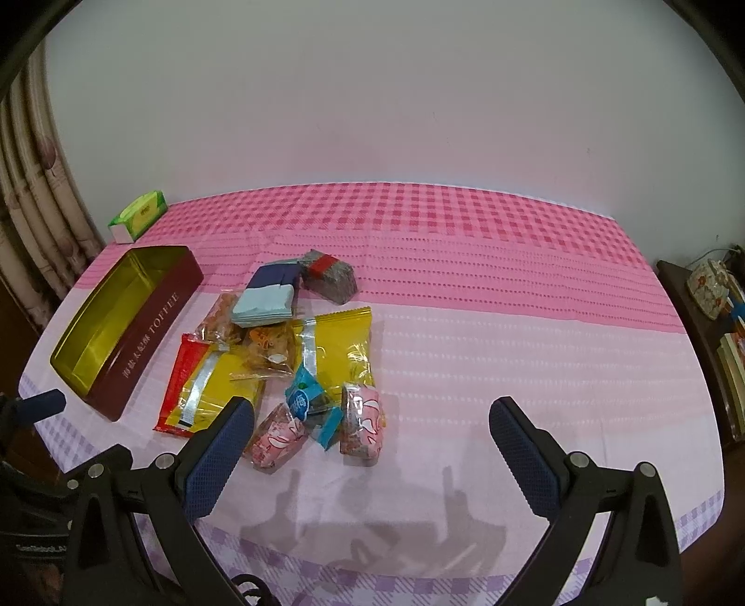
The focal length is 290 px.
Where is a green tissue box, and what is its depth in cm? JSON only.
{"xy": [135, 219], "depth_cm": 44.5}
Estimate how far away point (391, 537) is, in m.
0.151
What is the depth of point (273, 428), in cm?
17.7
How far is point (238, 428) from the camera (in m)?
0.087
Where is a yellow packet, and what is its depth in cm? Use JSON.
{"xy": [332, 344], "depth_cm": 23.2}
